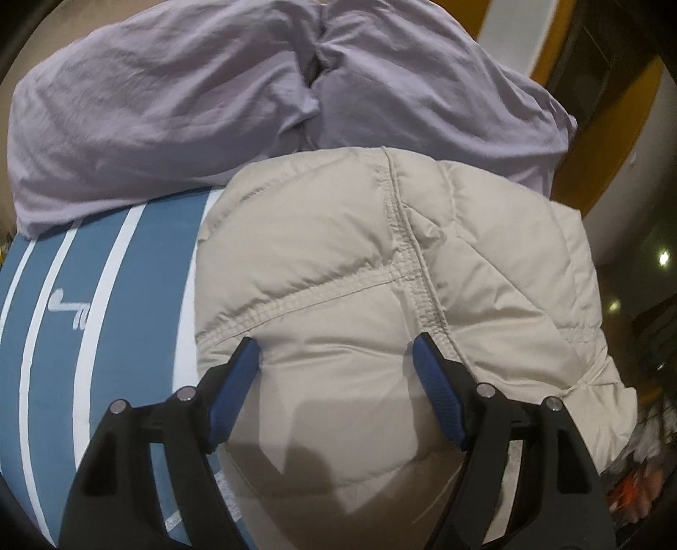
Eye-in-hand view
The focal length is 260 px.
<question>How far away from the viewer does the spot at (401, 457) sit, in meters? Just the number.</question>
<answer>0.089</answer>
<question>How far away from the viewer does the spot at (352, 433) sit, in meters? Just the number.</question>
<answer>0.096</answer>
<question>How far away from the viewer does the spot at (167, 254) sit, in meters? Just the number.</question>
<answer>0.263</answer>
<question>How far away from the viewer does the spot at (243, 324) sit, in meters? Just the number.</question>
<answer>0.120</answer>
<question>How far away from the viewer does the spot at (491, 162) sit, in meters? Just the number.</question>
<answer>0.360</answer>
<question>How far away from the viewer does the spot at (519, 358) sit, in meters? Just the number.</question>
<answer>0.099</answer>
